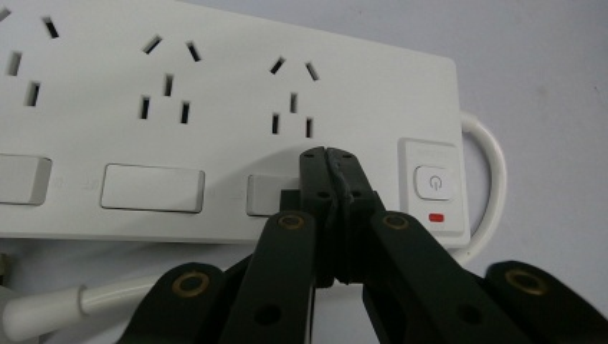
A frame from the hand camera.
- Give me the depth of the rocker switch @ <271, 195>. [centimeters]
- 10.8 centimeters
- What's the camera depth reading for the round power button @ <433, 181>? [centimeters]
- 12.3 centimeters
- which of pixel <525, 257> and pixel <298, 161> does the camera see from farther away
- pixel <525, 257>
- Depth check: which is nearer the camera, pixel <210, 111> or pixel <539, 56>?
- pixel <210, 111>
- Compared with pixel <311, 113>, is pixel <587, 298> farther from the camera?
- yes
- Need depth of pixel <287, 91> from the camera. [centimeters]
- 11.7 centimeters
